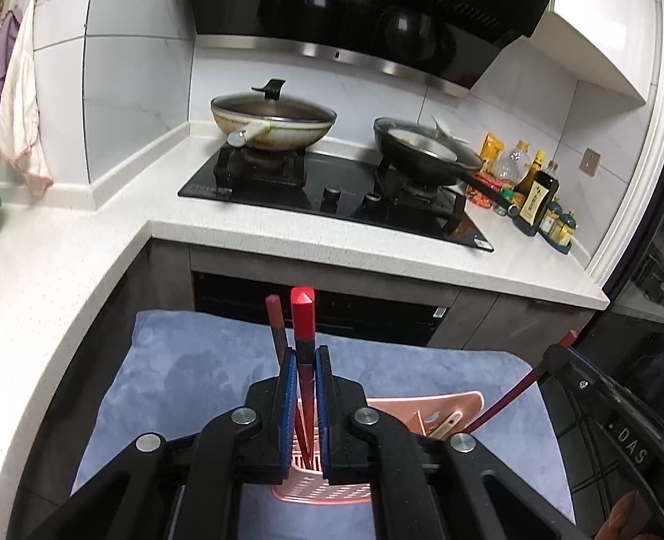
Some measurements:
Is the spot at 291,89 nearer the camera than the spot at 50,264, or is it the reverse? Answer in a sentence. Between the spot at 291,89 and the spot at 50,264, the one closer to the camera is the spot at 50,264.
Tell me the distance from the viewpoint to the spot at 450,115. Roughly is fine. Answer in a sentence. From the lens, the spot at 450,115 is about 96 cm away.
What's the depth of the spot at 441,216 in this frame? Roughly is fine. Answer in a sentence. In this image, the depth of the spot at 441,216 is roughly 78 cm.
What's the spatial distance between the spot at 160,316 and the spot at 537,343? Roughly is fine. Answer in a sentence. Going straight from the spot at 160,316 to the spot at 537,343 covers 103 cm.
In this photo, does the spot at 160,316 lie less than 20 cm from the point the shot was taken from? True or false? false
Range to the spot at 537,343? Roughly is fine. Answer in a sentence. In camera coordinates, the spot at 537,343 has a depth of 83 cm.
the depth at the spot at 217,75? Roughly is fine. Answer in a sentence. In this image, the depth of the spot at 217,75 is roughly 83 cm.
